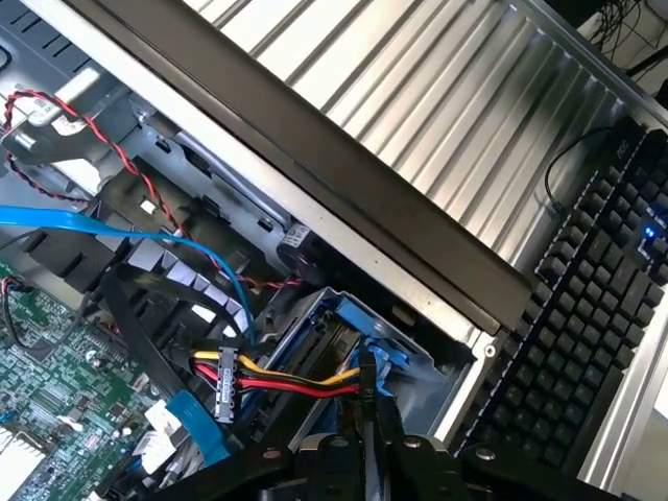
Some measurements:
[request] How far is the disk seen at (324, 350) from where the picture was taken, in centimetres?
[reply] 17.2
[request] I'd like the distance from the camera to the motherboard seen at (53, 355). Use centimetres.
[reply] 26.1
[request] I'd like to know the distance between the disk seen at (324, 350) and the motherboard seen at (53, 355). Use centimetres.
[reply] 19.8
